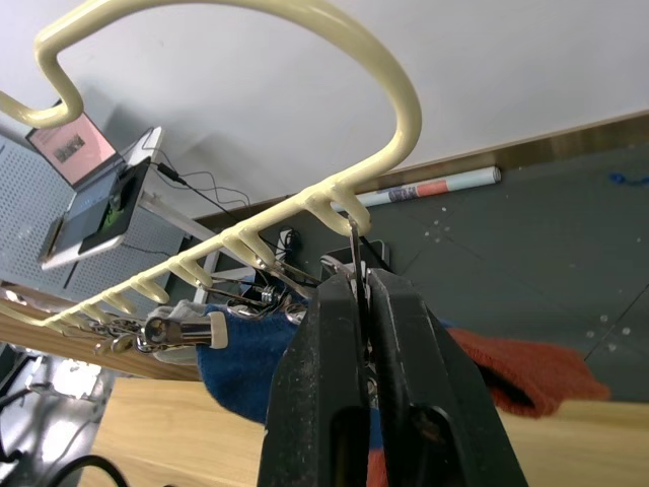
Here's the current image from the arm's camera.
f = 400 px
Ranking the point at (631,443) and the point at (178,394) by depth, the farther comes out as the point at (178,394).
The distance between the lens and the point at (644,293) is eighty centimetres.
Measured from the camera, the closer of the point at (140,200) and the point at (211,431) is the point at (211,431).
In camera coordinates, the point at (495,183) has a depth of one hundred nine centimetres.
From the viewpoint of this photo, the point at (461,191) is one hundred fourteen centimetres away.
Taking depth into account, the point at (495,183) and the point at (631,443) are ninety-three centimetres apart.
